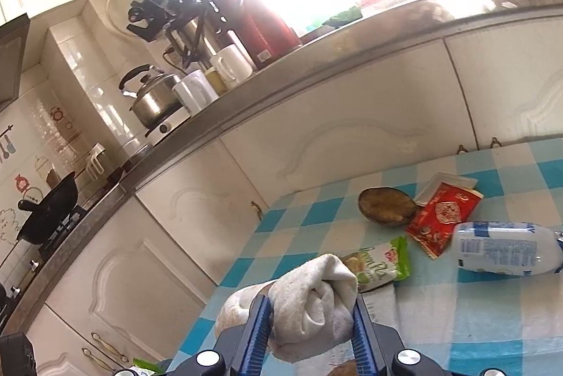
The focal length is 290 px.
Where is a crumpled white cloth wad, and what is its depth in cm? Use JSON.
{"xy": [311, 310], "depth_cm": 10.4}
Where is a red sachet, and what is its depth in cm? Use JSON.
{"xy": [444, 216], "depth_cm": 26.0}
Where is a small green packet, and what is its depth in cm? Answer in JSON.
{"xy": [379, 270], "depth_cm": 25.0}
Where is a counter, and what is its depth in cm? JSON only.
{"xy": [205, 121], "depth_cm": 44.3}
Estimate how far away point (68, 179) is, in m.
0.665
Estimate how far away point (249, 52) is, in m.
0.683
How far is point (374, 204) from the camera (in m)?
0.327
